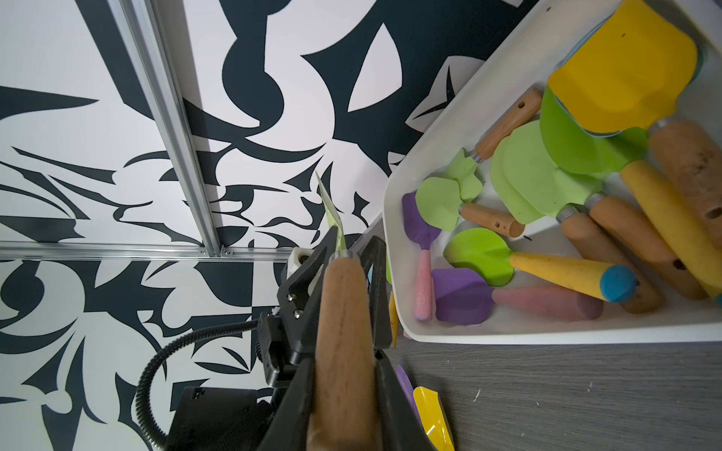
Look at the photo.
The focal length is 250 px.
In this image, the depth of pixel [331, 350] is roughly 9.3 centimetres.
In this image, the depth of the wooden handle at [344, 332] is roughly 9.7 centimetres.
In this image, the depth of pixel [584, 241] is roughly 21.0 centimetres.
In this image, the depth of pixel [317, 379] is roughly 8.8 centimetres.
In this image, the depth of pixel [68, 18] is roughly 25.0 centimetres.
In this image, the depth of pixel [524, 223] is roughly 26.0 centimetres.
